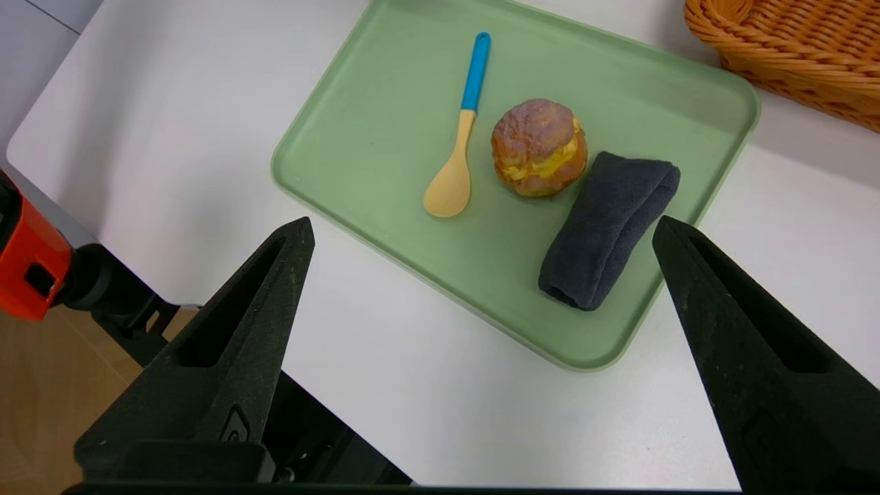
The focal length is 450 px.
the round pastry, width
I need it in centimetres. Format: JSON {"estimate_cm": 7.3}
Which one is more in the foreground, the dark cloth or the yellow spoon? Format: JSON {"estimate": "dark cloth"}
